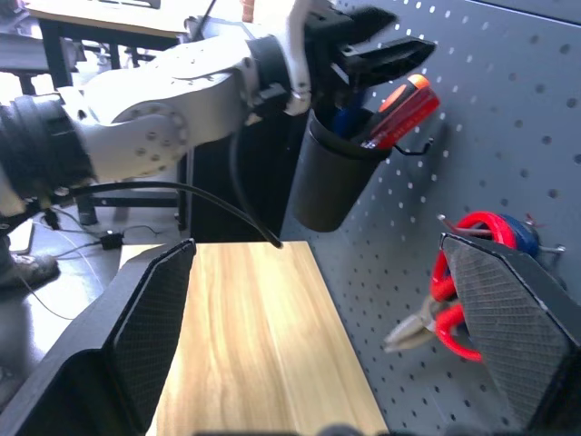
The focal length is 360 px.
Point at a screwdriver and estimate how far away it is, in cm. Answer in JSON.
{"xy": [412, 102], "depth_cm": 28.7}
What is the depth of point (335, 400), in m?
0.39
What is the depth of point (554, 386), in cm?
6.4
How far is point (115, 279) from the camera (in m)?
0.08
